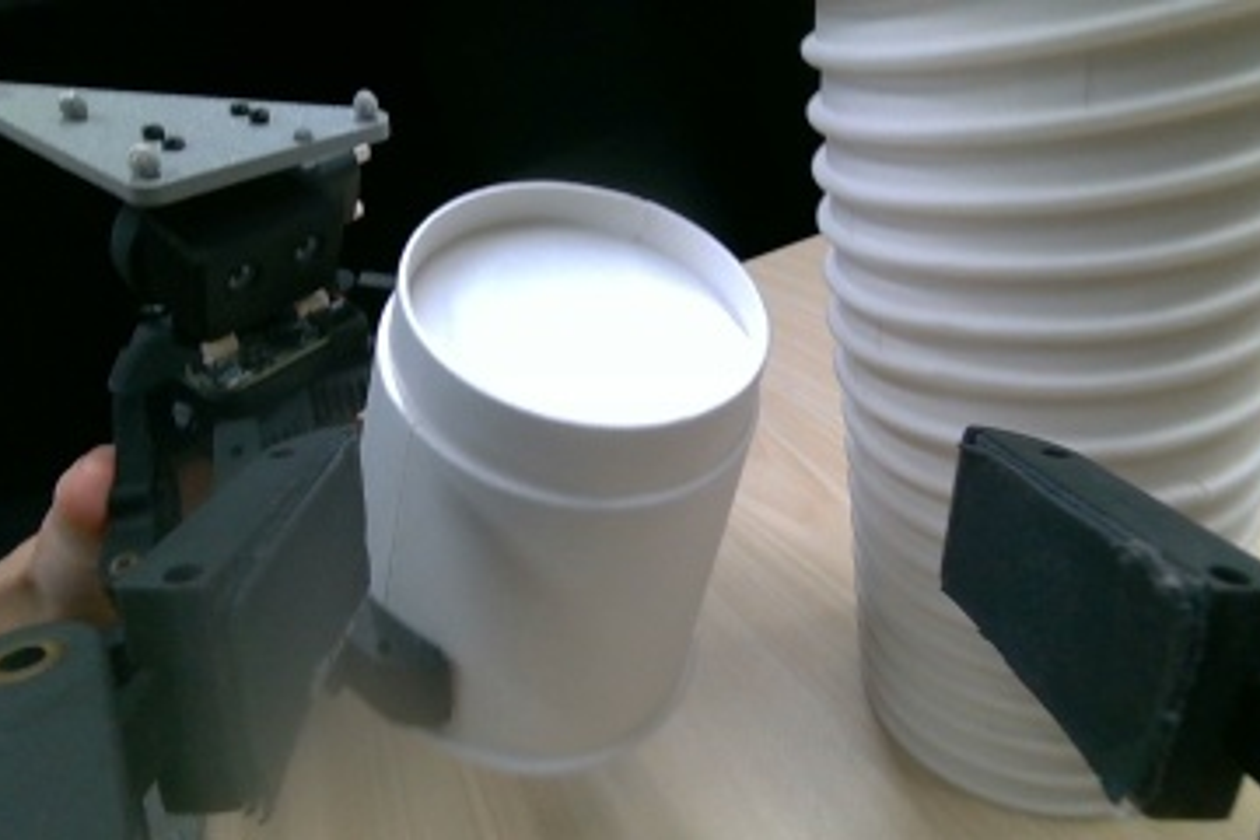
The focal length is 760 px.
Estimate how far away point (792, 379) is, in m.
0.415
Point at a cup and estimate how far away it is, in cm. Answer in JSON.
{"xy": [565, 474], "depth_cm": 11.4}
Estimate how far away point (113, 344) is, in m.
1.115
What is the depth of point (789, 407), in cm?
39.3
